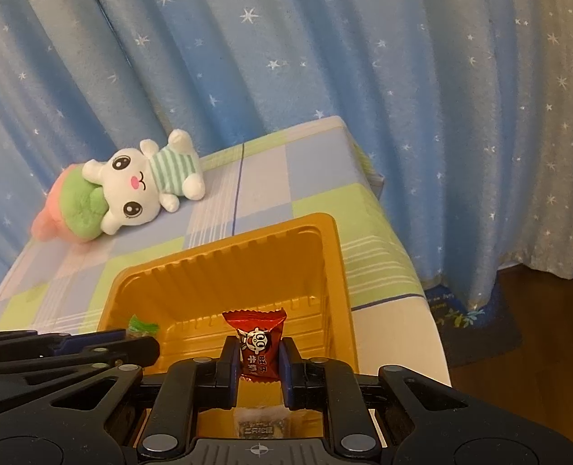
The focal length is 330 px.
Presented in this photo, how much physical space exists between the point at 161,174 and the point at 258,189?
0.15 metres

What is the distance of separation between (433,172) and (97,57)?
0.78 m

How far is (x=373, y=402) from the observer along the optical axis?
3.31 inches

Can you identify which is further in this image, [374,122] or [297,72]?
[374,122]

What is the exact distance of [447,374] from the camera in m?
0.20

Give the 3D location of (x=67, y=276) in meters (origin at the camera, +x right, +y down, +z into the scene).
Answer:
(-0.368, 0.067, 0.482)

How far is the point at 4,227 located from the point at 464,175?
1.30 m

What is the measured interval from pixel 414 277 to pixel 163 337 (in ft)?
0.80

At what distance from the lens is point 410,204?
32.91 inches

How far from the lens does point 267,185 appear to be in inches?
18.23

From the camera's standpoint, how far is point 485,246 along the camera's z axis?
782 mm

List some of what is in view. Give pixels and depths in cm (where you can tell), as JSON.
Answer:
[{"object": "wooden floor", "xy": [531, 381], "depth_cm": 73.8}, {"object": "green candy", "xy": [142, 325]}, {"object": "red-wrapped candy", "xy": [258, 336], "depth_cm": 13.6}, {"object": "orange plastic tray", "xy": [332, 268], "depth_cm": 22.3}, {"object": "white rabbit plush", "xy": [133, 187], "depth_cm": 46.3}]

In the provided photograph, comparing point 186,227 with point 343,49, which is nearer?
point 186,227

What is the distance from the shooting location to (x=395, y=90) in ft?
2.13

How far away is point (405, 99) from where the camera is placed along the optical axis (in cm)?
65.8

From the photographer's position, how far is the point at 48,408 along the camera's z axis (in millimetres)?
53

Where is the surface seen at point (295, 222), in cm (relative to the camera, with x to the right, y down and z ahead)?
(0.7, -0.8, 27.1)

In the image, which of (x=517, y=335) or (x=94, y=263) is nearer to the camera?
(x=94, y=263)
